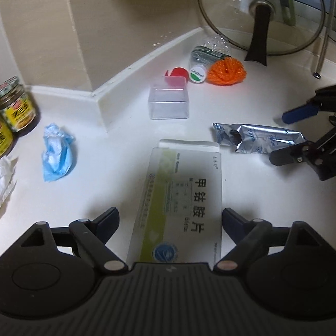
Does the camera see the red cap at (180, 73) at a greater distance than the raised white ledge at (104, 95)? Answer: Yes
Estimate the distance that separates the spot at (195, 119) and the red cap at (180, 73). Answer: About 10.1 cm
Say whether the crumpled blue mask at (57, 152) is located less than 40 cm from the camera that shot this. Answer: Yes
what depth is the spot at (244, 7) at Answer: About 36.5 cm
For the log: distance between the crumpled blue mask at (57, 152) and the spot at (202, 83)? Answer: About 26.7 cm
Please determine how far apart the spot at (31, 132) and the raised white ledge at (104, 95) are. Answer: About 17.0 cm
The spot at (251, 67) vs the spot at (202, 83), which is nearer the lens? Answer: The spot at (202, 83)
